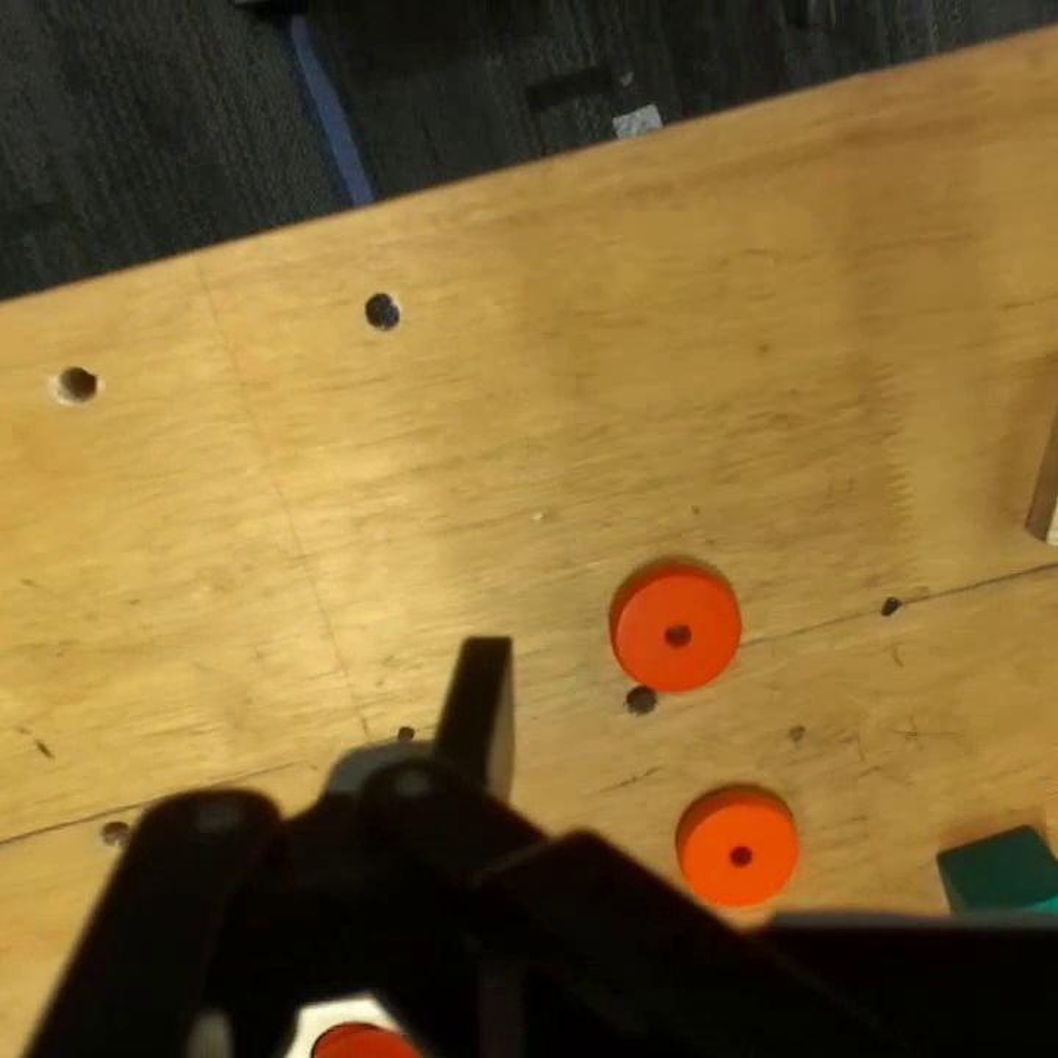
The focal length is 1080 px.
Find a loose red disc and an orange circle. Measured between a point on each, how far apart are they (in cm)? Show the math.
Loose red disc: pixel (697, 617), depth ≈ 30.0 cm
Orange circle: pixel (760, 842), depth ≈ 32.5 cm
Gap across the image ≈ 7.3 cm
Depth gap = 32.5 - 30.0 = 2.5 cm
Distance = sqrt(gap across the image^2 + depth gap^2) = sqrt(7.3^2 + 2.5^2) = 7.7 cm
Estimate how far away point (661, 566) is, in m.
0.305
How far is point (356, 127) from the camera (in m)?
1.099
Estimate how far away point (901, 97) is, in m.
0.271
